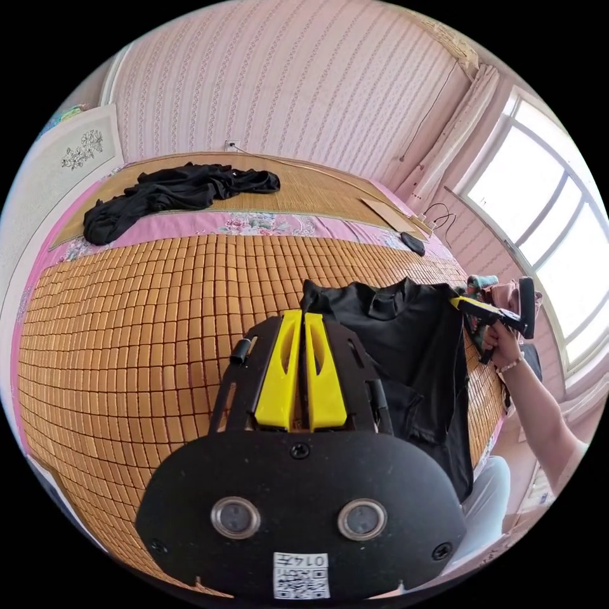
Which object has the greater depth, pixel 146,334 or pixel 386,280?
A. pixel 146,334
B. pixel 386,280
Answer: B
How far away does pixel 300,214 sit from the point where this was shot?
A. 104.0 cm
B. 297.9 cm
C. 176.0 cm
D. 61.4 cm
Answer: D
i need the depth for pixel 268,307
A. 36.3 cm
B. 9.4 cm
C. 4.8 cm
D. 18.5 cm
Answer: A
